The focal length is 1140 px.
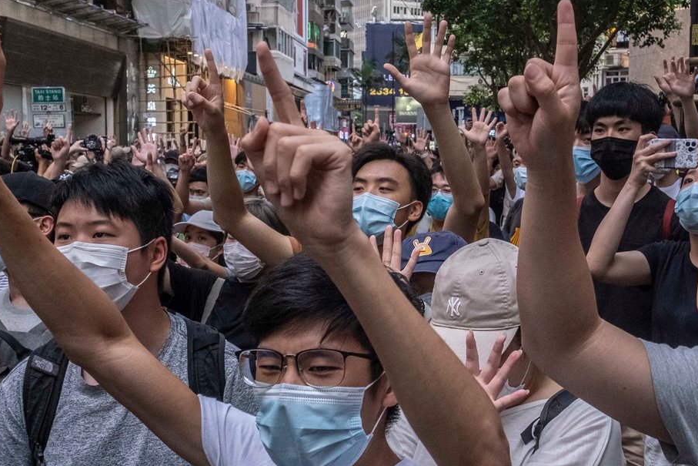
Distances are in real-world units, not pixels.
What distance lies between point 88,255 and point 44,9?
27114mm

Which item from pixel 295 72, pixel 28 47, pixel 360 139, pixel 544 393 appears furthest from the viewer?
pixel 295 72

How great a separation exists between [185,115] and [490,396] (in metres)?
41.0

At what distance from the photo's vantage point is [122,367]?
2453 millimetres

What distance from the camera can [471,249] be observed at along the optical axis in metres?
2.92

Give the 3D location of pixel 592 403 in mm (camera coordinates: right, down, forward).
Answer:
(428, 300, 1960)

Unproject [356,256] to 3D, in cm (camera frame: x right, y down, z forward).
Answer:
(1, 4, 176)

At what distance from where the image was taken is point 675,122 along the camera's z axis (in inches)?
279

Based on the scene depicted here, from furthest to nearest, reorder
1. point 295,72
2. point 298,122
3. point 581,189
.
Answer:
point 295,72 > point 581,189 > point 298,122

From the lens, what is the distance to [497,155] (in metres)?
8.38

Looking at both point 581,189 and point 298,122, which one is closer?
point 298,122

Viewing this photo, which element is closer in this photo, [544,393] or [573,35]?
[573,35]

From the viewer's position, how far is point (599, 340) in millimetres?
1910

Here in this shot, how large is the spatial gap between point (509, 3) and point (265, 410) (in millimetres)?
21878

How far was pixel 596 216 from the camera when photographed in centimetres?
504

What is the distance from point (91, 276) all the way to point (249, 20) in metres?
54.4

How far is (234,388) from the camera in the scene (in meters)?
2.83

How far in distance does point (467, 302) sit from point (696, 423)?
1.00 meters

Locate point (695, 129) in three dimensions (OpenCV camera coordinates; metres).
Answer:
(1.89, -0.56, 6.02)

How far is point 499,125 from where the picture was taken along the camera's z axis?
24.6ft

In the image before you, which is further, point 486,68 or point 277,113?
point 486,68

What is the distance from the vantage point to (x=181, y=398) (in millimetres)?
2479

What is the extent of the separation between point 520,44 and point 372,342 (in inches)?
931
